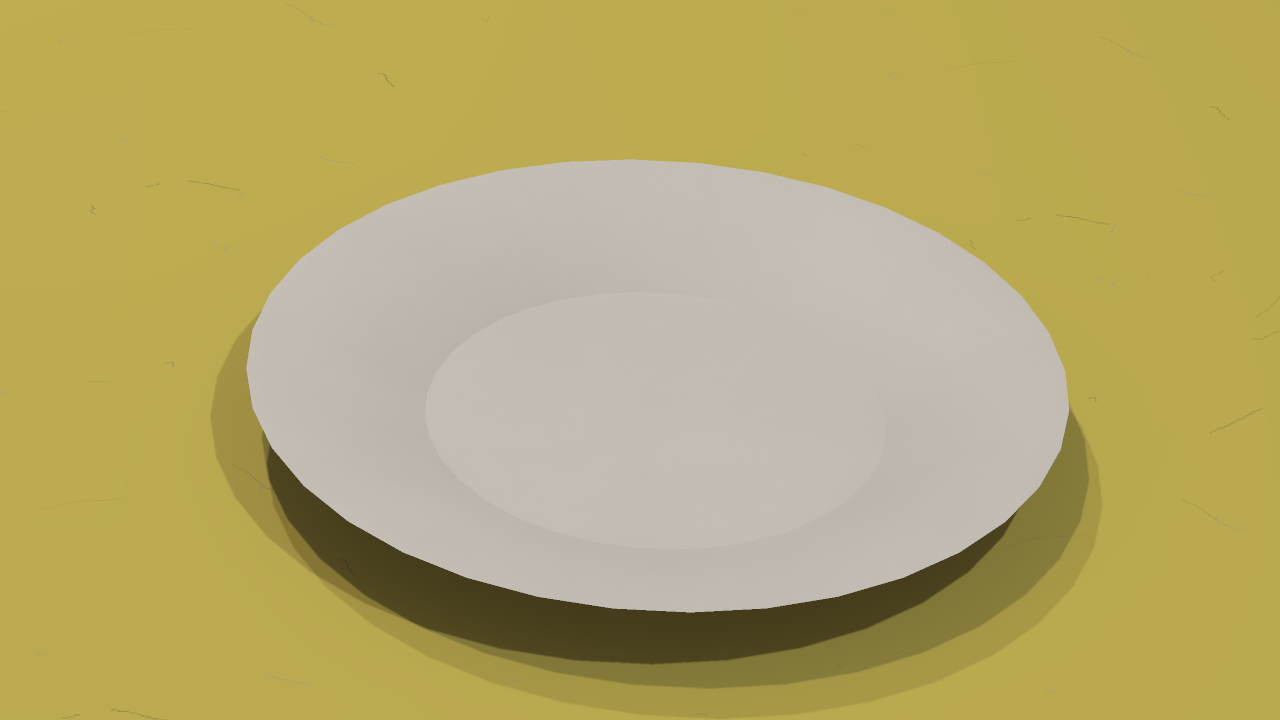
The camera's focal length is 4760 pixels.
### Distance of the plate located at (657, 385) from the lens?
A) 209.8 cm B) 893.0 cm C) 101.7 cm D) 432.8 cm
C

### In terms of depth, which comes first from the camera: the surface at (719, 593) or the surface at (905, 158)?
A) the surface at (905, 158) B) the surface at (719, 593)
B

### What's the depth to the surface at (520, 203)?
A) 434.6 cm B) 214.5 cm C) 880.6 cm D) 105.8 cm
D

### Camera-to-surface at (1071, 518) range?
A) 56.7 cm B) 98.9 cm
B

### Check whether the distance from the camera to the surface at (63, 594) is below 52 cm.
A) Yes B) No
B

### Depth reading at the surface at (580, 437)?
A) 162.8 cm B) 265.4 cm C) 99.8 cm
C

